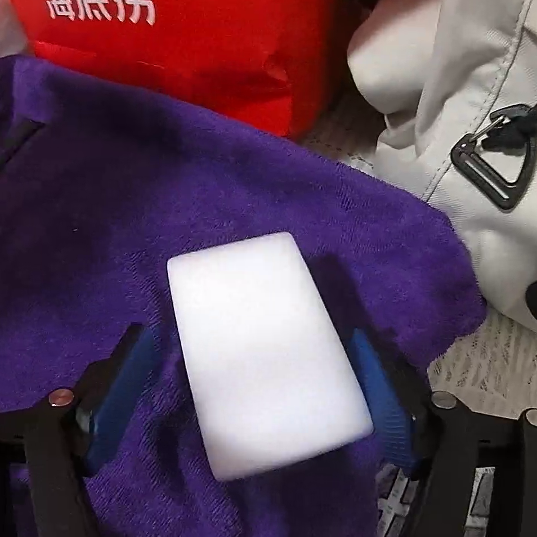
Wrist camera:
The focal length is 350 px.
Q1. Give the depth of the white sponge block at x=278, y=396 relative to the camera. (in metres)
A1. 0.10

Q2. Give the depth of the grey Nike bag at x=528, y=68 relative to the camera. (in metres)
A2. 0.08

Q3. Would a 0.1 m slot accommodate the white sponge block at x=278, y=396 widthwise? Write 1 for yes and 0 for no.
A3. 1

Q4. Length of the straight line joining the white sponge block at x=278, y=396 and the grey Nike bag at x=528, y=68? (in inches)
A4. 5

